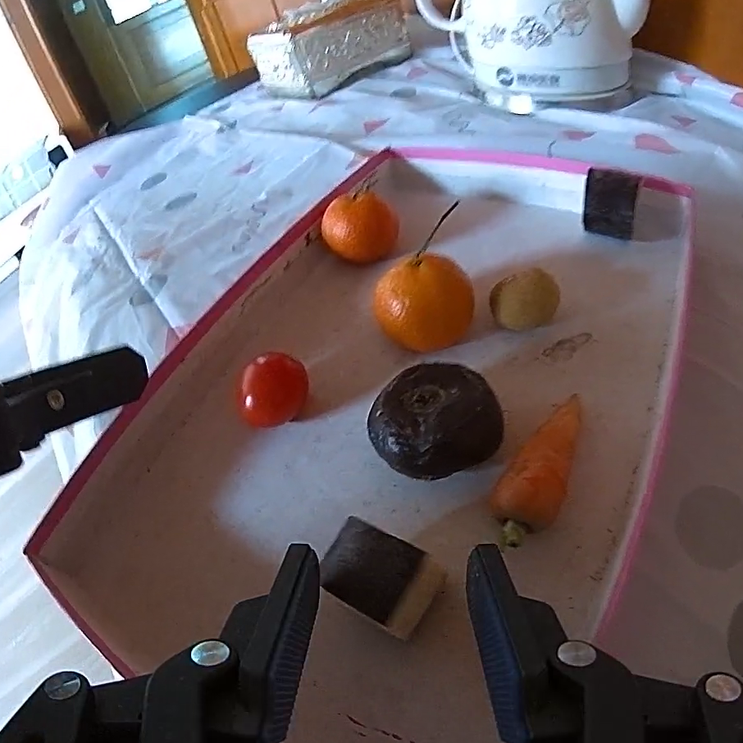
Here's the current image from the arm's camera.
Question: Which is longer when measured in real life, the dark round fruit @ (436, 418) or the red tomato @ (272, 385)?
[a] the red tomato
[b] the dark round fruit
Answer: b

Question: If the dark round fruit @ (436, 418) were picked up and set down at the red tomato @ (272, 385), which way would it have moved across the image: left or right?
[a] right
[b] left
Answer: b

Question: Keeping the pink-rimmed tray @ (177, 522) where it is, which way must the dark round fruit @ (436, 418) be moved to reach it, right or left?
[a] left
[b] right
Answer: a

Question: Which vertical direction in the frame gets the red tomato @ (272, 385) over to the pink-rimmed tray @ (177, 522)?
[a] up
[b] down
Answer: b

